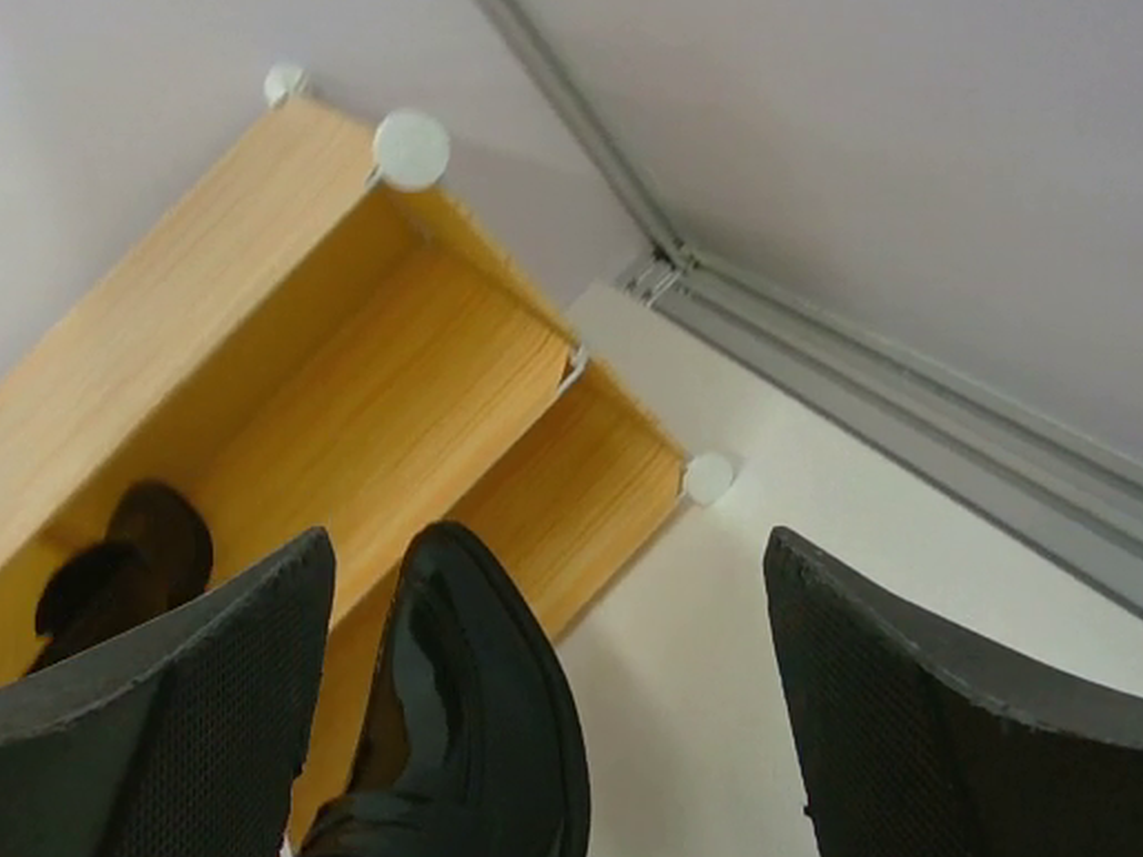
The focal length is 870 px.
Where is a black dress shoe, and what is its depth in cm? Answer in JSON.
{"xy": [453, 844], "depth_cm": 29.6}
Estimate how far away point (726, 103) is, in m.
0.554
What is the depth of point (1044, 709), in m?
0.074
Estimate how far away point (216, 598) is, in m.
0.113
